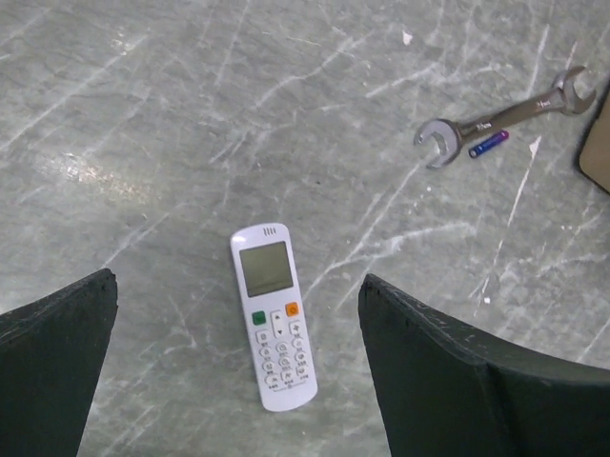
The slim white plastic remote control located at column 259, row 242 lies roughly 15.9 cm from the fingertips.
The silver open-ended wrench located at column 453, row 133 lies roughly 31.1 cm from the fingertips.
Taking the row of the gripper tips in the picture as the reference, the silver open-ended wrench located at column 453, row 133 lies above it.
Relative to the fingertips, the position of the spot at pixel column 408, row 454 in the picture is lower.
